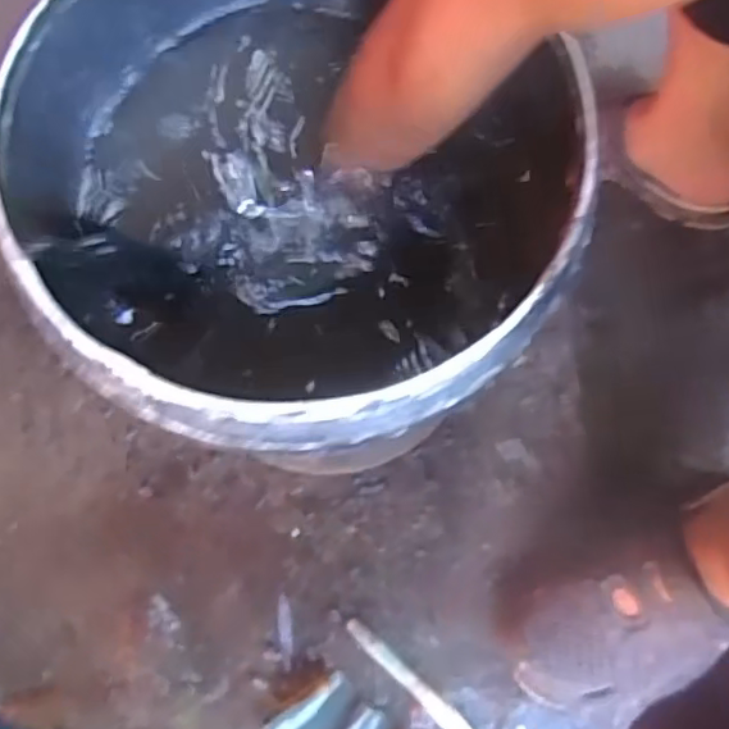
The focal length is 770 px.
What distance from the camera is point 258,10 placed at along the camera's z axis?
48.4cm

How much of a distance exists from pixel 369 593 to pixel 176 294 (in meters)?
0.323

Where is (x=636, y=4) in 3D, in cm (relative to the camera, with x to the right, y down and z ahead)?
(10.2, -13.5, 27.1)

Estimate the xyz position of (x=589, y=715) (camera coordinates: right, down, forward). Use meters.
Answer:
(0.180, 0.272, 0.644)

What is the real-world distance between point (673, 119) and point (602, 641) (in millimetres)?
416

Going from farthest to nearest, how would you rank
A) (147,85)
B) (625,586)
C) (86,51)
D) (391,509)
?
(391,509)
(625,586)
(147,85)
(86,51)

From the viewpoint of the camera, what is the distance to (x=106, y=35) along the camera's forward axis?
44.1 centimetres

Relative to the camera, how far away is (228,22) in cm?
48.3

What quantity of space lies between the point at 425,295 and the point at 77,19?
0.255 meters

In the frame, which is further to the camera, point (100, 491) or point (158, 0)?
point (100, 491)

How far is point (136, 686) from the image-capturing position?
641 mm

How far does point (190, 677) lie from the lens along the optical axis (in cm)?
64.6

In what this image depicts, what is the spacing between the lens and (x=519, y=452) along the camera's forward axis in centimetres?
69.2

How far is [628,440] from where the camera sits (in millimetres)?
693

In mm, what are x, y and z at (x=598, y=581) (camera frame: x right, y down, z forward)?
(186, 165, 626)

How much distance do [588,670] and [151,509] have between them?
0.378 m

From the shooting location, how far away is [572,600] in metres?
0.625

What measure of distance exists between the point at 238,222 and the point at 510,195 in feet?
0.566

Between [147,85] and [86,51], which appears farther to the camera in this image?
[147,85]

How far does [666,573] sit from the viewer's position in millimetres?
607

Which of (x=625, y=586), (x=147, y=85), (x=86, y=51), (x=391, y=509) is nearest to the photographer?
(x=86, y=51)

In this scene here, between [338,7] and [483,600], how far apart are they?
478 millimetres

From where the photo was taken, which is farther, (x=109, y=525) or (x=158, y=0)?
(x=109, y=525)
